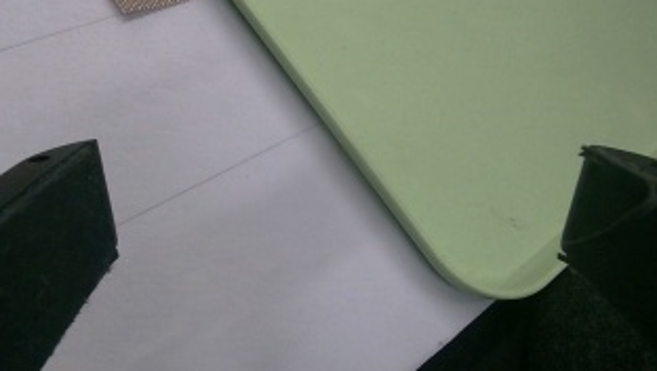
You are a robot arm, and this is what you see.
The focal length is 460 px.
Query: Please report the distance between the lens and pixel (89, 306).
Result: The depth is 0.147 m.
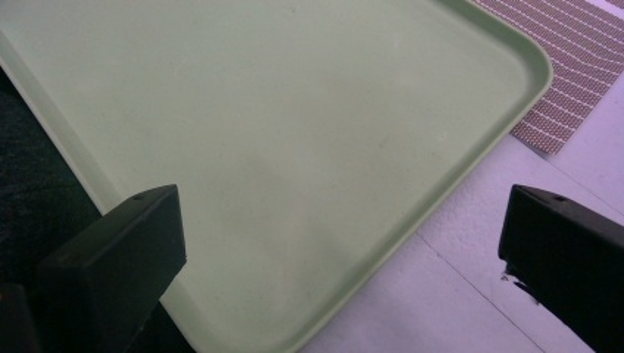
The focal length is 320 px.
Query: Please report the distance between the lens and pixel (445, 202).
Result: The depth is 0.178 m.
